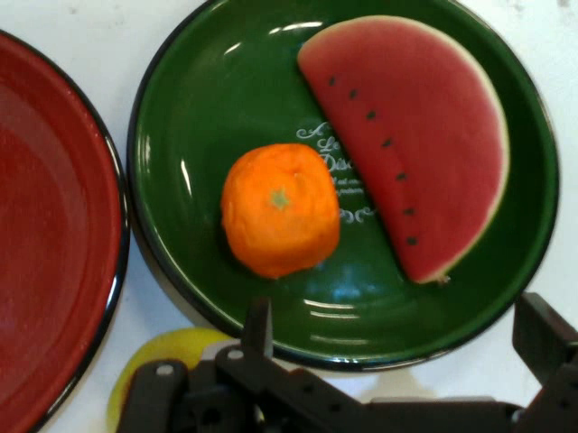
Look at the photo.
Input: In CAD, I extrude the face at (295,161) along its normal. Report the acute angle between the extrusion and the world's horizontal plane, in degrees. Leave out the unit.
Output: 86
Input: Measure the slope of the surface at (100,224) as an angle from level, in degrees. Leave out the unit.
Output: 49
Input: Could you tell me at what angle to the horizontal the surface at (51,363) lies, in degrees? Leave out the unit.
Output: 51
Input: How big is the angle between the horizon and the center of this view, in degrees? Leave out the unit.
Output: 73
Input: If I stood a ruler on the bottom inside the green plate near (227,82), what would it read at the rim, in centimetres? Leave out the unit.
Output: 3.2
